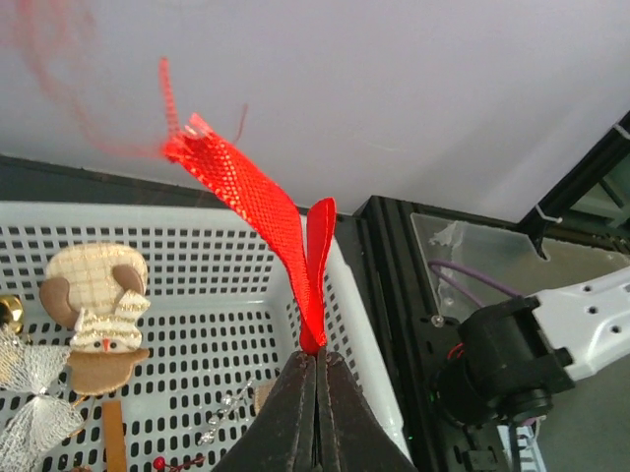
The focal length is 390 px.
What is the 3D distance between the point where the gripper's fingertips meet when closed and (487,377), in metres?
0.27

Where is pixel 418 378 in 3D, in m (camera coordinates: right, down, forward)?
(0.110, 0.151, 0.415)

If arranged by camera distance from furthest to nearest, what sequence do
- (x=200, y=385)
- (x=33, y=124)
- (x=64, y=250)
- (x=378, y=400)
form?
1. (x=33, y=124)
2. (x=200, y=385)
3. (x=64, y=250)
4. (x=378, y=400)

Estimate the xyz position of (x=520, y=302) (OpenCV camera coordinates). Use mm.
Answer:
(167, 53, 316)

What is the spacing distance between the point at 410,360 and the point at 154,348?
0.875 ft

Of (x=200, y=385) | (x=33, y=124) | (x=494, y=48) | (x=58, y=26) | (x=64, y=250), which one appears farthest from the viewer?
(x=33, y=124)

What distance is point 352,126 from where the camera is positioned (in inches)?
20.15

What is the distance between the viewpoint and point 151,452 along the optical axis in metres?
0.30

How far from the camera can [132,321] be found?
1.059ft

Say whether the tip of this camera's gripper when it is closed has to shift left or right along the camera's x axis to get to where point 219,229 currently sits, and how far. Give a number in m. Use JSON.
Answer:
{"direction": "left", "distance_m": 0.089}

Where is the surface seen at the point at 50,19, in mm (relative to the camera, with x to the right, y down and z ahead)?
(-273, -225, 393)

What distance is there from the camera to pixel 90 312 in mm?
310

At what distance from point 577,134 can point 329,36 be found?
38.3cm

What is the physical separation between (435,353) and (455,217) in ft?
0.89

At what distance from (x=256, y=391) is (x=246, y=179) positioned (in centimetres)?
29.5

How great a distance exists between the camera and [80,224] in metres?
0.31

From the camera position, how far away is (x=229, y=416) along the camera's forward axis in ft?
1.10

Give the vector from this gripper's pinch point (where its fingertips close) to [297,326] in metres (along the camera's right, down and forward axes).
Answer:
(-0.019, 0.055, 0.290)

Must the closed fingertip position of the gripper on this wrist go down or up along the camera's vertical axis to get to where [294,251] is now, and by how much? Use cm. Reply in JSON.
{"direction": "up", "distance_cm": 3.0}

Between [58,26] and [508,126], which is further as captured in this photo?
[508,126]

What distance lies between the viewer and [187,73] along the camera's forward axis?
44.4 centimetres

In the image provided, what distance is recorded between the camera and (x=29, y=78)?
43.6 cm

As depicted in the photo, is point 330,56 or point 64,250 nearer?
point 64,250

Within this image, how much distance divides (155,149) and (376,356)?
402 mm

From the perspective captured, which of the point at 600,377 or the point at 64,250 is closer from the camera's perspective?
the point at 64,250

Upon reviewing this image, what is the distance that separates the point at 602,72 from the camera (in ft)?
1.55

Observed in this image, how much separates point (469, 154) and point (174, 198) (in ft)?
1.36
